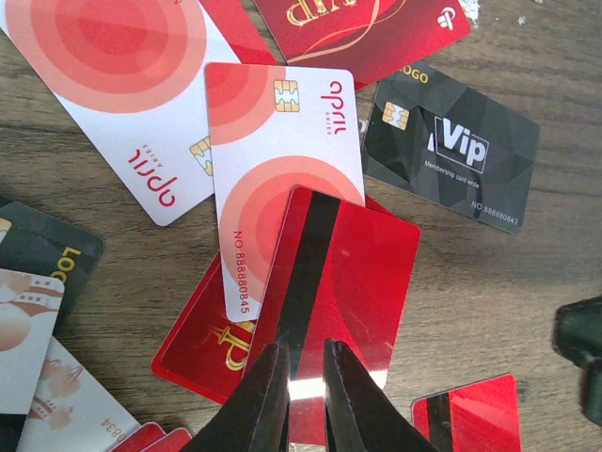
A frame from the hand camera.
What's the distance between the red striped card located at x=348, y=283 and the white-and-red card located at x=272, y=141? 5.7 cm
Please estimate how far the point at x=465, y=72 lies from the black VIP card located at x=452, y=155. 3.8 cm
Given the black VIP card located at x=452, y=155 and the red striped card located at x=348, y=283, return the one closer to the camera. The red striped card
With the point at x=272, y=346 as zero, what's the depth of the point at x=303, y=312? 3.9 cm
